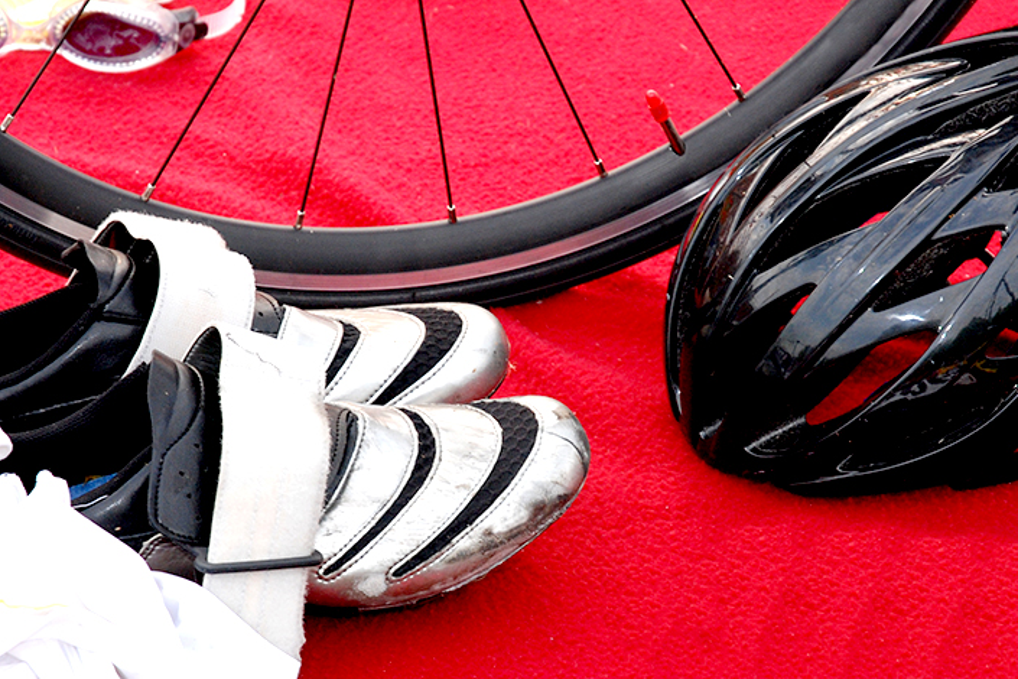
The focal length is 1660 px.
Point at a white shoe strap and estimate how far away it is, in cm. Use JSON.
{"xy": [267, 481], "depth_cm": 60.9}
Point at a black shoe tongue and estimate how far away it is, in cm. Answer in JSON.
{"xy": [182, 451], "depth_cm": 60.4}
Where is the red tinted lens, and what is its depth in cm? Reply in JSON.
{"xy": [111, 38], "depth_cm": 100.7}
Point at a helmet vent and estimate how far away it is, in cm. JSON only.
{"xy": [871, 376], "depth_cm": 77.5}
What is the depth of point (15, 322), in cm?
68.3
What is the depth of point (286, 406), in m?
0.618
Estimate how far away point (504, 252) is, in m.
0.822
